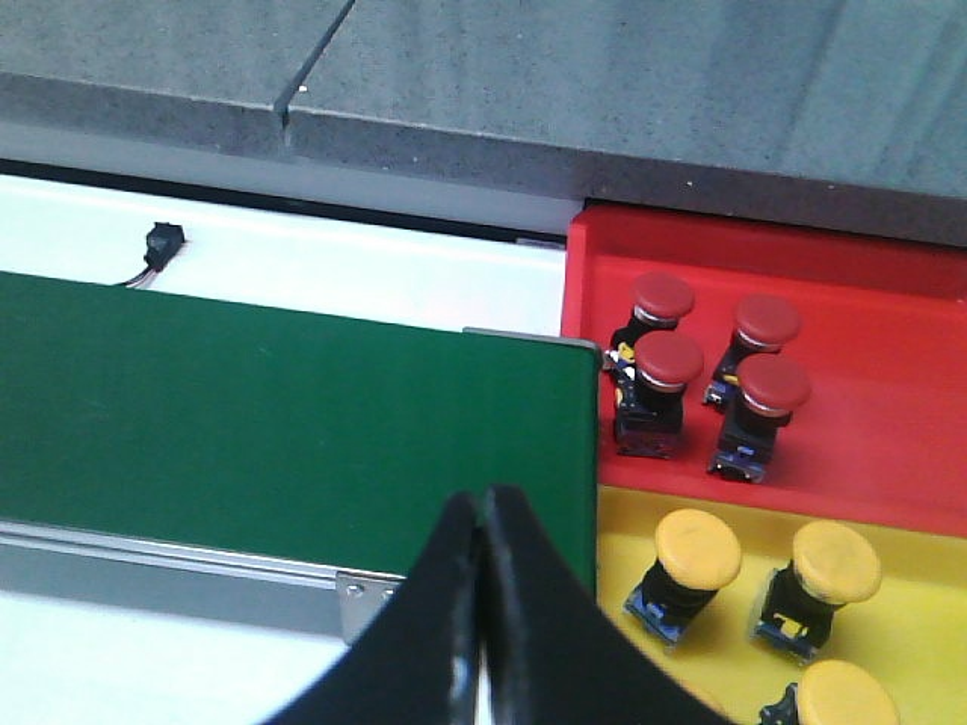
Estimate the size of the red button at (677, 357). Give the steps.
True size ≈ 3.6 cm
Endpoints: (635, 357), (701, 357)
Apparent size = 701 - 635 = 66 px
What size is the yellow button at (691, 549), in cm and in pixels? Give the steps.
True size ≈ 3.6 cm
Endpoints: (658, 549), (739, 549)
Apparent size = 739 - 658 = 81 px
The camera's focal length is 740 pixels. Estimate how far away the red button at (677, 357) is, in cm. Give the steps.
Distance from the camera = focal length × true size / apparent size = 740 × 3.6 / 66 = 40.4 cm
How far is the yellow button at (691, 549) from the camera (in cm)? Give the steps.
Distance from the camera = focal length × true size / apparent size = 740 × 3.6 / 81 = 32.9 cm
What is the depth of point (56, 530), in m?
0.321
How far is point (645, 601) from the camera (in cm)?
35.5
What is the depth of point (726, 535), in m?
0.331
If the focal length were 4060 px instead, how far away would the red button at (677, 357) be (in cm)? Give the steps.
Distance from the camera = focal length × true size / apparent size = 4060 × 3.6 / 66 = 221.5 cm
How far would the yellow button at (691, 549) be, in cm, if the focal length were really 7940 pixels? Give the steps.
Distance from the camera = focal length × true size / apparent size = 7940 × 3.6 / 81 = 352.9 cm
